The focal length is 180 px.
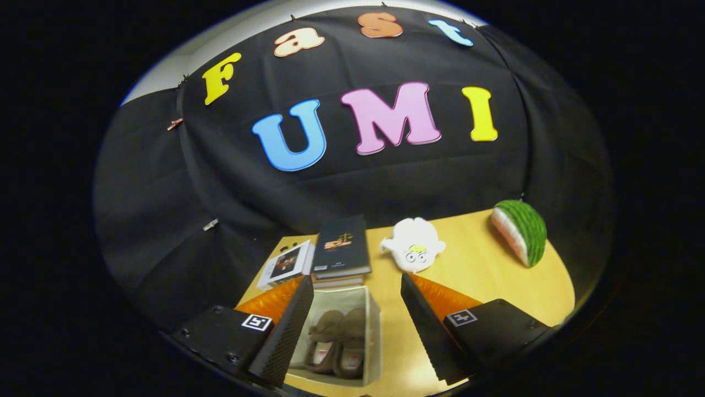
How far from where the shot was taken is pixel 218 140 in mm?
678

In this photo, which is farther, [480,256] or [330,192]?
[330,192]

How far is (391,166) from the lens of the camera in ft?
2.449

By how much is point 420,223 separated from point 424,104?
21.44 inches

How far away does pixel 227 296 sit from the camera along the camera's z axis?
29.66 inches

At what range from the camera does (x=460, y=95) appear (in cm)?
54.0

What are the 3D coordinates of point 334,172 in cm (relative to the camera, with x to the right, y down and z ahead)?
(-10.2, -16.5, 77.7)

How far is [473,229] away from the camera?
2.003ft

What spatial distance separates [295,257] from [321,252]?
11.2 centimetres

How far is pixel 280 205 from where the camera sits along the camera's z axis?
858 millimetres

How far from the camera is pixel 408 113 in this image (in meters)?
0.618

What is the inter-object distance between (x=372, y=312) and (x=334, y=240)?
0.326m

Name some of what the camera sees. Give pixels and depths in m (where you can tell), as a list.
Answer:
- watermelon-slice toy (520,231)
- flat white booklet (287,263): 0.569 m
- white plush toy (413,243): 0.504 m
- pale storage box (372,330)

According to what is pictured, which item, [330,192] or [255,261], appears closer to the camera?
[330,192]

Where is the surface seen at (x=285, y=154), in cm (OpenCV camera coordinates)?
(-32.5, -26.3, 73.9)

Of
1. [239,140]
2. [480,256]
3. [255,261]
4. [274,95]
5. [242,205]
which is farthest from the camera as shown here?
[255,261]

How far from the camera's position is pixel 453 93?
54.2cm

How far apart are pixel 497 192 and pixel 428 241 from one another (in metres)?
0.634
